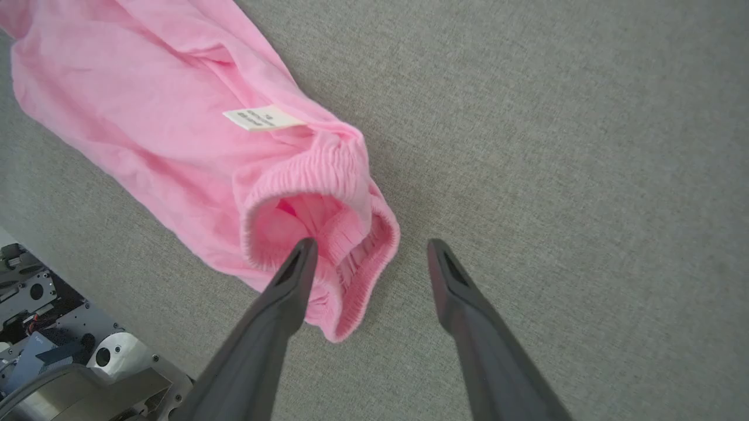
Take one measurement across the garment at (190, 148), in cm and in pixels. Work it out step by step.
Actual span ≈ 12.8 cm
Edges: (144, 205), (272, 51)
Apparent span = √((272 - 144)² + (205 - 51)²) = 200 px
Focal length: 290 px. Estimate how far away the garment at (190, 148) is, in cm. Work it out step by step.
Depth = focal length × actual span / apparent span = 290 × 12.8 / 200 = 18.6 cm
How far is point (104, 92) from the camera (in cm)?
17.8
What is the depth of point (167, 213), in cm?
17.3
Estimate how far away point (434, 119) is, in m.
0.19
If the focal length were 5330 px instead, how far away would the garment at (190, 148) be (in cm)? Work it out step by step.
Depth = focal length × actual span / apparent span = 5330 × 12.8 / 200 = 341.1 cm
